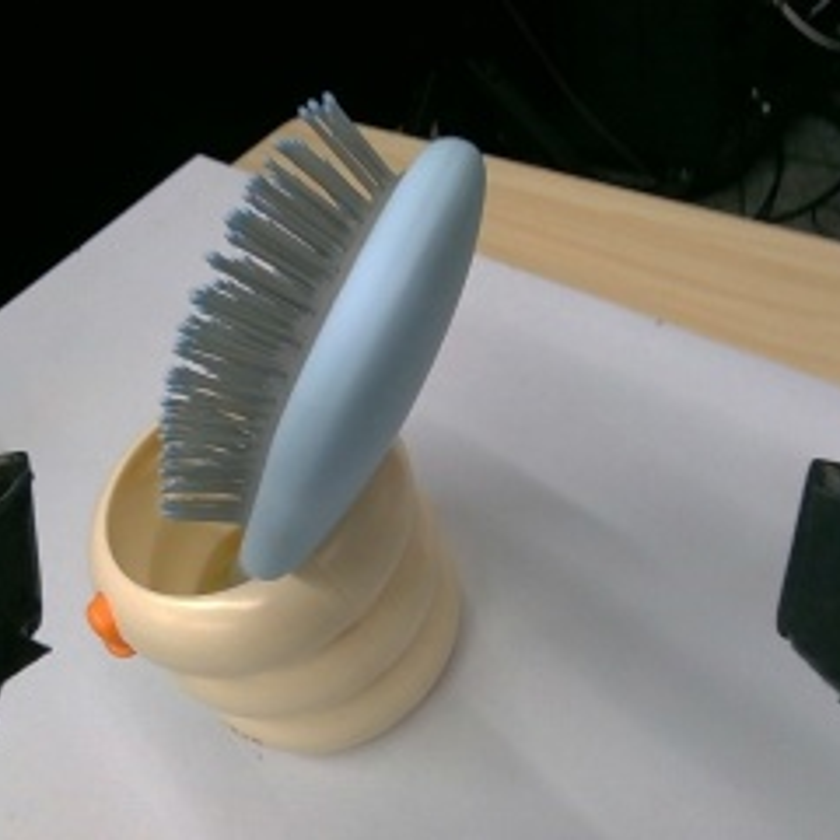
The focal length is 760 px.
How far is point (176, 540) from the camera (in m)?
0.254
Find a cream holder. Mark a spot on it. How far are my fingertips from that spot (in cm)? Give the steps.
Where the fingertips would meet: pixel (391, 479), depth ≈ 11.2 cm
Cream holder: pixel (309, 652), depth ≈ 20.9 cm
Forward = object depth - fingertip depth = 20.9 - 11.2 = 9.7 cm
Right of the fingertips ≈ -1.5 cm
Down from the fingertips ≈ 5.5 cm
Straight-line distance = sqrt(forward^2 + right^2 + down^2) = sqrt(9.7^2 + (-1.5)^2 + 5.5^2) = 11.3 cm
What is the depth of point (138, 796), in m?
0.277
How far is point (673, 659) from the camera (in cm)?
24.2
